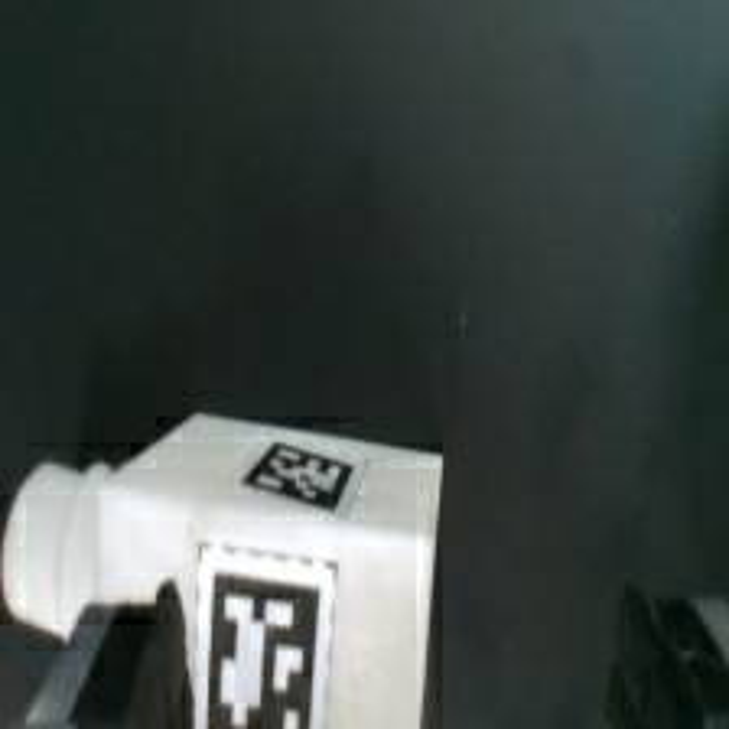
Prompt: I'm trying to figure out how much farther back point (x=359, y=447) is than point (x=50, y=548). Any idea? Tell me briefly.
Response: Something like 2.1 cm.

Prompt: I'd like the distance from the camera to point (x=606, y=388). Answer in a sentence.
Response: The camera is 13.4 cm from point (x=606, y=388).

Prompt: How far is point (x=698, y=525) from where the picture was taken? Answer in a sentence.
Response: Point (x=698, y=525) sits about 14.0 cm away.

